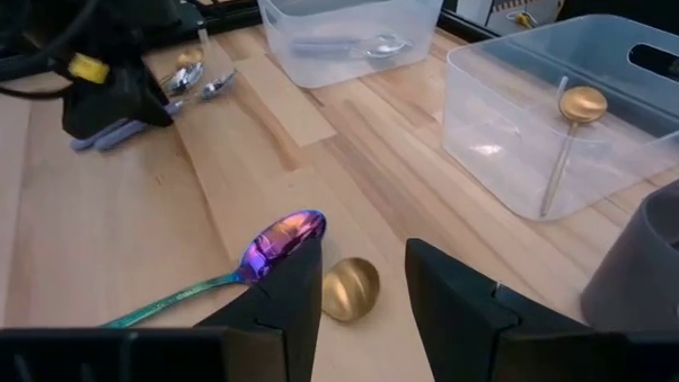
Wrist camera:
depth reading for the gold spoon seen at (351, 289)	0.215 meters
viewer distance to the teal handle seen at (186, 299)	0.231 meters
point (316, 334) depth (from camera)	0.090 meters
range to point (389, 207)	0.284 meters
